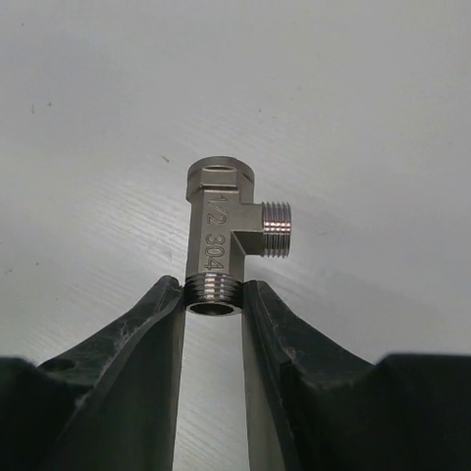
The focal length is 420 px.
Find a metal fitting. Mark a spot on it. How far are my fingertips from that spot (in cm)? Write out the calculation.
Where the fingertips would meet: at (213, 285), depth ≈ 14.9 cm
Metal fitting: at (239, 228), depth ≈ 14.2 cm
Forward = object depth − fingertip depth = 14.2 − 14.9 = -0.7 cm
Right of the fingertips ≈ 0.9 cm
Down from the fingertips ≈ -2.0 cm
Straight-line distance = √(forward² + right² + down²) = √((-0.7)² + 0.9² + (-2.0)²) = 2.3 cm
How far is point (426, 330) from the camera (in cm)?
22.9
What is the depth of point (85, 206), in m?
0.260
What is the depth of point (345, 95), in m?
0.264
